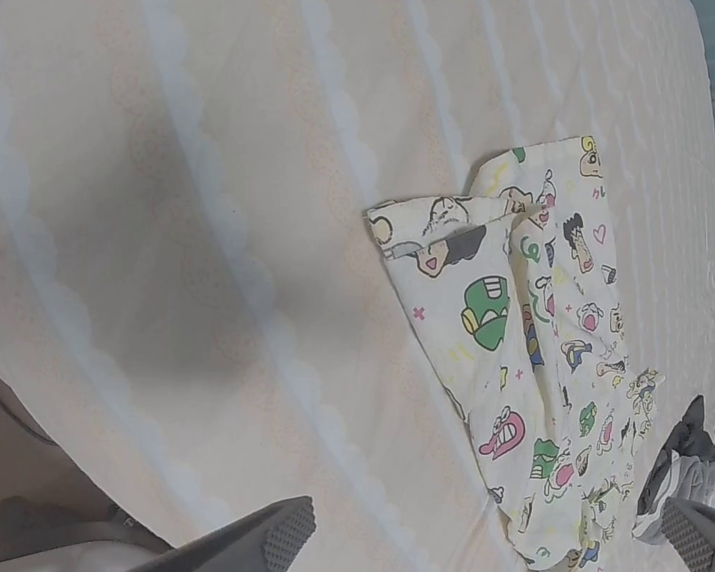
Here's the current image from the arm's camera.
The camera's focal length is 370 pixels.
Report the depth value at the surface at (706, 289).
About 0.755 metres
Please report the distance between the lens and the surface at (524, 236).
About 0.234 metres
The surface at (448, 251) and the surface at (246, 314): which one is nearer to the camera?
The surface at (246, 314)
